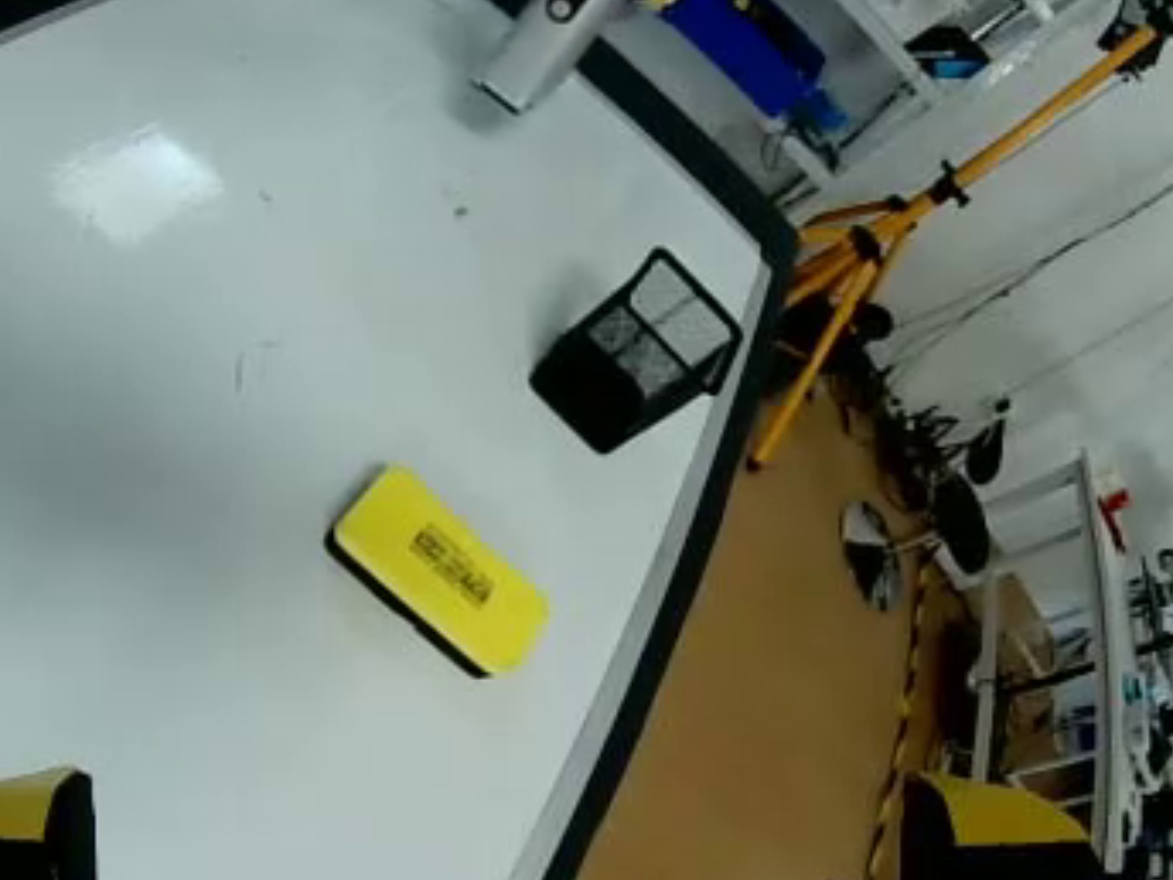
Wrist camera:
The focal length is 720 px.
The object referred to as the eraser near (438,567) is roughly 113mm long.
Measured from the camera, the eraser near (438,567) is 336mm away.
